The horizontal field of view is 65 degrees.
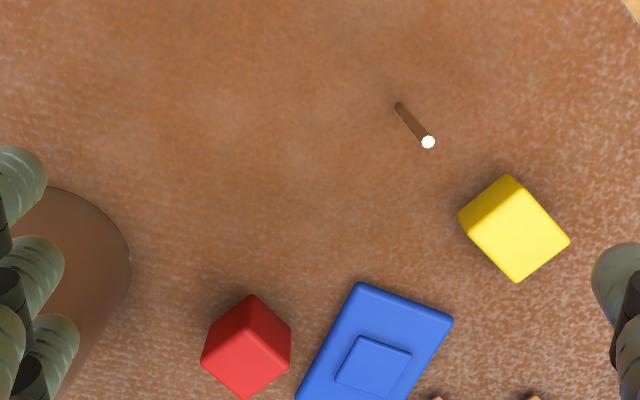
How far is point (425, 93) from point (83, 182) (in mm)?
251

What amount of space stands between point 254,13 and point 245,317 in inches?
8.33

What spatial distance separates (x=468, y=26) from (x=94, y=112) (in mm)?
258

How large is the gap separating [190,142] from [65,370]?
0.621 ft

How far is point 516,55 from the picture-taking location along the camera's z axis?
339mm

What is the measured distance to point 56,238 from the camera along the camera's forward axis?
31.9cm

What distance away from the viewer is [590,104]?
35.3cm

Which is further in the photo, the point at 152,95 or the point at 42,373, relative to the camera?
the point at 152,95

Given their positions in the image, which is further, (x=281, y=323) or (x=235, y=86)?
(x=281, y=323)

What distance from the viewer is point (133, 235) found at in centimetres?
38.3

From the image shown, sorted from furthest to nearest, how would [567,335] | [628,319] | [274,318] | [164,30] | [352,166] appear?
1. [567,335]
2. [274,318]
3. [352,166]
4. [164,30]
5. [628,319]

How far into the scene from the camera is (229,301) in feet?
1.334

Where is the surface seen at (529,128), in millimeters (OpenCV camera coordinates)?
(148, -51, 359)

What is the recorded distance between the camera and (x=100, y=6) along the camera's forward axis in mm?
322

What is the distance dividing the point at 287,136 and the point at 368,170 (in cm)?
6.4

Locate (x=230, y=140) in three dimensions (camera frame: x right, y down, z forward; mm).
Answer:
(-63, -42, 357)

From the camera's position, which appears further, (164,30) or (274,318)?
(274,318)

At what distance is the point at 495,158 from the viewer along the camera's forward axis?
1.203ft

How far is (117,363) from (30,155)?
295 mm

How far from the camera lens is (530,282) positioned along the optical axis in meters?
0.407

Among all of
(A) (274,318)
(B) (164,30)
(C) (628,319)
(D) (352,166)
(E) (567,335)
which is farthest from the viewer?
(E) (567,335)

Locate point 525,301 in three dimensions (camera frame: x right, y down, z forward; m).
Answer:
(0.168, 0.083, 0.414)

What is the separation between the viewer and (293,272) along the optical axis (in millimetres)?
398
